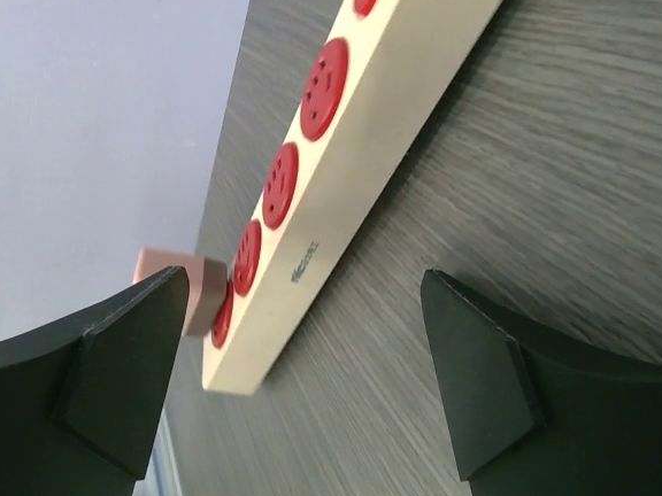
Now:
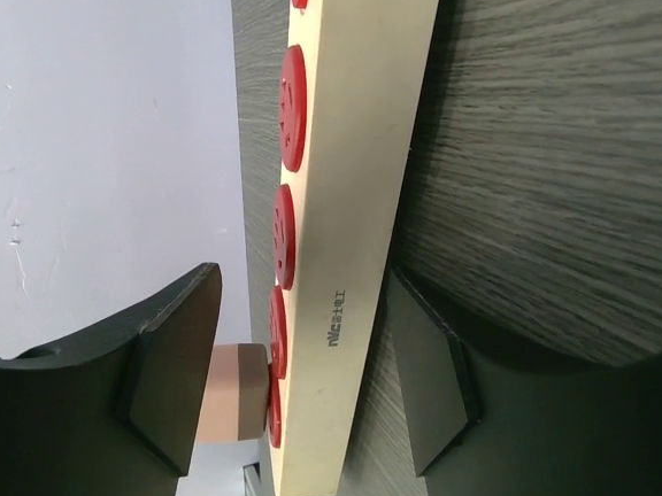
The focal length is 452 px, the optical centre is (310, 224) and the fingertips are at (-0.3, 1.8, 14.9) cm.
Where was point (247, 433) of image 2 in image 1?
[195, 331]
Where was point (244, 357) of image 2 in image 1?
[208, 270]
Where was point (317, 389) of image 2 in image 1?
[268, 312]
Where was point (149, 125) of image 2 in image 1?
[147, 19]
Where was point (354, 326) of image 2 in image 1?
[315, 271]
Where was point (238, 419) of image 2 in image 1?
[191, 318]
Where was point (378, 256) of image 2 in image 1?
[355, 225]
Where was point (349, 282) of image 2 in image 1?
[324, 237]
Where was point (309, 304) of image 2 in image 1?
[287, 248]
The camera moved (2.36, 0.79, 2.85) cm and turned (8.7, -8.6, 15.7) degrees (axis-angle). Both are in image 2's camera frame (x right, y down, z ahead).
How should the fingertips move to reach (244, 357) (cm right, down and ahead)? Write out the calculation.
Match in image 1: (208, 270)
Lens distortion: small
Without the rotation = (208, 270) rotated by (-8.7, 8.6, -15.7) degrees = (300, 356)
Parallax in x = 300 - 244 = 56 px
Pixels from centre = 300 - 310 = -10 px
Depth = (focal length * move right - pixels from centre * move ahead) / parallax = (452 * 2.36 - (-10) * 2.85) / 56 = (1066.72 - (-28.5)) / 56 = 1095.22 / 56 = 19.6 cm
Right of the camera = (x - centre x) * depth / focal length = (244 - 310) * 19.6 / 452 = -2.9 cm
Down from the camera = (y - centre y) * depth / focal length = (357 - 224) * 19.6 / 452 = 5.8 cm
Offset = (right, down, depth) - fingertips = (-2.9, 5.8, 19.6) - (-0.3, 1.8, 14.9) = (-2.6, 4.0, 4.7) cm
Is that point where the fingertips would close? no
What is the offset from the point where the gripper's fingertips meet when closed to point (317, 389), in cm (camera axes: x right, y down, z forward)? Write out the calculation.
Match in image 1: (268, 312)
Lens distortion: small
Without the rotation = (268, 312) rotated by (-8.7, 8.6, -15.7) degrees = (371, 385)
Parallax in x = 371 - 317 = 54 px
Pixels from centre = 371 - 310 = 61 px
Depth = (focal length * move right - pixels from centre * move ahead) / parallax = (452 * 2.36 - 61 * 2.85) / 54 = (1066.72 - 173.85) / 54 = 892.87 / 54 = 16.5 cm
Right of the camera = (x - centre x) * depth / focal length = (317 - 310) * 16.5 / 452 = 0.3 cm
Down from the camera = (y - centre y) * depth / focal length = (389 - 224) * 16.5 / 452 = 6.0 cm
Offset = (right, down, depth) - fingertips = (0.3, 6.0, 16.5) - (-0.3, 1.8, 14.9) = (0.6, 4.2, 1.6) cm
Is that point where the fingertips would close? no
